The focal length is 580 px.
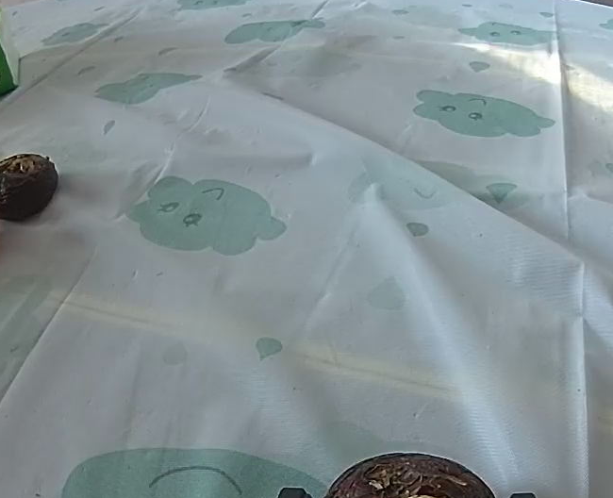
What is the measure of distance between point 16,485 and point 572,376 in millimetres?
155

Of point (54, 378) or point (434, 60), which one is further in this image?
point (434, 60)

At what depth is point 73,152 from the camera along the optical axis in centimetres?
27.2

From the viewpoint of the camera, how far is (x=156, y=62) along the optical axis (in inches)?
13.98

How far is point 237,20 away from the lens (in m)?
0.405

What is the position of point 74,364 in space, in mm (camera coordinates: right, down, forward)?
(-72, 32, 166)

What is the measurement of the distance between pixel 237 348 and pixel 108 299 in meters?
0.053

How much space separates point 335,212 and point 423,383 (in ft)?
0.261

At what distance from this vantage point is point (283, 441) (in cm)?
13.8

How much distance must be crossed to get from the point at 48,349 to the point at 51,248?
5.5 centimetres

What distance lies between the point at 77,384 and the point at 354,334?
8.3cm

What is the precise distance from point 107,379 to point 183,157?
11.7 centimetres

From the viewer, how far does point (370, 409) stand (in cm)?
14.1

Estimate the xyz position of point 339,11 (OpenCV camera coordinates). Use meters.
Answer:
(0.018, -0.173, 0.397)

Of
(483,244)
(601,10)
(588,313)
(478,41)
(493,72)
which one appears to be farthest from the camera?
(601,10)

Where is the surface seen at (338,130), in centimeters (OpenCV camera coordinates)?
(1.3, -5.2, 24.9)

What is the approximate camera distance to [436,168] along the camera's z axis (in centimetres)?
22.5

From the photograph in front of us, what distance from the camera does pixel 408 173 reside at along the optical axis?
0.710 feet

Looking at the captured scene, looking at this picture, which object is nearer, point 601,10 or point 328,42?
point 328,42

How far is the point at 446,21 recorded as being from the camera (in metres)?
0.372

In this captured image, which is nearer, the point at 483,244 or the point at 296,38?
the point at 483,244

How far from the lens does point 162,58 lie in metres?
0.360

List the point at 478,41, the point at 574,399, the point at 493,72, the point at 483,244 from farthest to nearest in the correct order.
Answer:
1. the point at 478,41
2. the point at 493,72
3. the point at 483,244
4. the point at 574,399
